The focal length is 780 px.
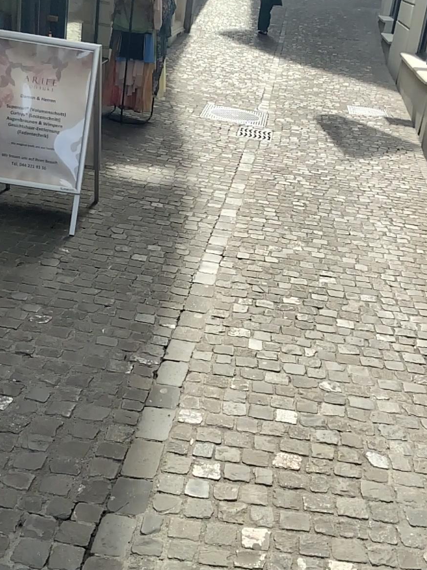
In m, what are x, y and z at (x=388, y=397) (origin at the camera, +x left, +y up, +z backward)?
(-0.74, -0.47, -3.28)

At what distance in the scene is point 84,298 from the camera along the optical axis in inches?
151

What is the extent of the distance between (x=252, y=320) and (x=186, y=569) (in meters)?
1.80

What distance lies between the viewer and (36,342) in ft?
11.0

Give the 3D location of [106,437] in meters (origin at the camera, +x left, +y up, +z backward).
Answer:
(0.38, -0.54, -2.77)

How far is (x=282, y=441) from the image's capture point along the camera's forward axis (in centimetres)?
289

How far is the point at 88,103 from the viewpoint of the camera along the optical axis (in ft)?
15.6

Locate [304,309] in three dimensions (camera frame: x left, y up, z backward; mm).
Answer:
(-474, -127, -4068)

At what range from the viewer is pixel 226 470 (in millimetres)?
2689

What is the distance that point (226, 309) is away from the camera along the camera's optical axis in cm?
397

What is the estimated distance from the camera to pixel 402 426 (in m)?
3.07

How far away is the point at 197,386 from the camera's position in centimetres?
321

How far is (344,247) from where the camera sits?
495 cm
